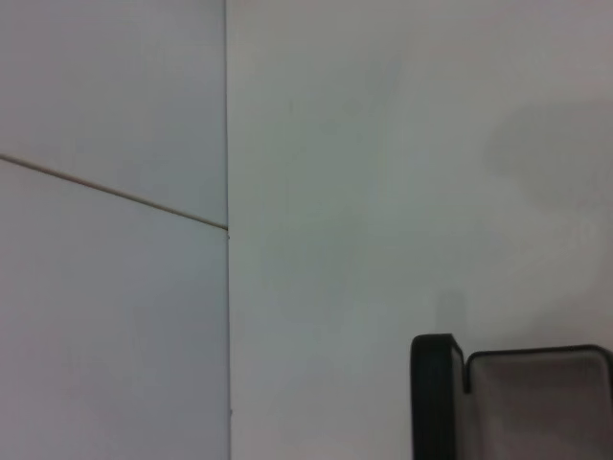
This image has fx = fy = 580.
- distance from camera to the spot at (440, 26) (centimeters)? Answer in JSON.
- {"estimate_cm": 35.3}
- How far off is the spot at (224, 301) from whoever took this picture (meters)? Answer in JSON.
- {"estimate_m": 0.419}
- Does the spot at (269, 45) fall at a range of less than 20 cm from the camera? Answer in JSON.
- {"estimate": false}
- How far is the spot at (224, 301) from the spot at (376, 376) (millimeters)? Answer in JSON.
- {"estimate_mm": 140}
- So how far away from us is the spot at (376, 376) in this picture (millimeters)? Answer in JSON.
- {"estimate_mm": 322}
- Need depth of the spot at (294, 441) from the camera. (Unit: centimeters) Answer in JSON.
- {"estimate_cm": 35.3}
